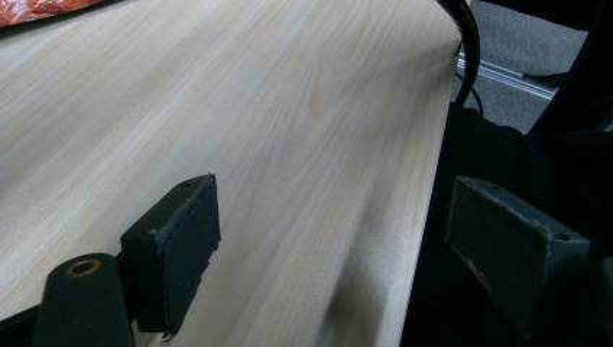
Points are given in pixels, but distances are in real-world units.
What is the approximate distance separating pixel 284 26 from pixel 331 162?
4.27 inches

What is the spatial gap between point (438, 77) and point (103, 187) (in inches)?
7.75

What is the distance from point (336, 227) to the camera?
140 millimetres

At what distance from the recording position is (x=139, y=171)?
0.144 meters

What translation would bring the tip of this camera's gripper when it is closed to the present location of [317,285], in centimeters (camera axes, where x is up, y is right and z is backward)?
(-3.8, -0.5, -1.3)

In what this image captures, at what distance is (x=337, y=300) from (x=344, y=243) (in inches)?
0.93

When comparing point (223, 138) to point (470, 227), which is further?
point (223, 138)

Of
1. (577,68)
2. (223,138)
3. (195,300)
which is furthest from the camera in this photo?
(577,68)

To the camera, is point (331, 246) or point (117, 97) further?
point (117, 97)

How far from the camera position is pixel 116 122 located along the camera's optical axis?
15.6 centimetres

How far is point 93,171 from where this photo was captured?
14.1cm

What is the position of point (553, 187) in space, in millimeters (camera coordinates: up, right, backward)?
(-11, 200, -253)

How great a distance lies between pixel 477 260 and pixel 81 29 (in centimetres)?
23.4

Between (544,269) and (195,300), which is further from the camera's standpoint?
(195,300)

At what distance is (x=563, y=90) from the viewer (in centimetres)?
31.4

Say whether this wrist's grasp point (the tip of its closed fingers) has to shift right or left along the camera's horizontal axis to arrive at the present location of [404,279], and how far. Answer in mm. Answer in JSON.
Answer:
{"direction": "right", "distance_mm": 31}

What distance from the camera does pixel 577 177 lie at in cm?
25.9

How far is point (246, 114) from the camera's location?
0.167 metres

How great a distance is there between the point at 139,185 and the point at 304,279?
84mm

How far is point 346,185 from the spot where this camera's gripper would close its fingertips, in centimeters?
4.0

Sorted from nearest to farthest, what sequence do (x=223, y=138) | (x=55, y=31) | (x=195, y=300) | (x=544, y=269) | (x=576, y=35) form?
1. (x=544, y=269)
2. (x=195, y=300)
3. (x=223, y=138)
4. (x=55, y=31)
5. (x=576, y=35)

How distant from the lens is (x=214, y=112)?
16.6 cm

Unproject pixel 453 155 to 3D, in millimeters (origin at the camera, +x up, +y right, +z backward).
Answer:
(15, 122, -260)

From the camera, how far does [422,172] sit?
161 mm

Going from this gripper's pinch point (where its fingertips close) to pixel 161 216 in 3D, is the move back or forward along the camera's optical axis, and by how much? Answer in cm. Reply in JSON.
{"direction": "back", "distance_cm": 3.8}

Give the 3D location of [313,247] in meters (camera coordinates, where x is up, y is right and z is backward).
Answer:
(-0.032, 0.003, -0.134)

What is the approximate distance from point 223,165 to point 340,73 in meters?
0.093
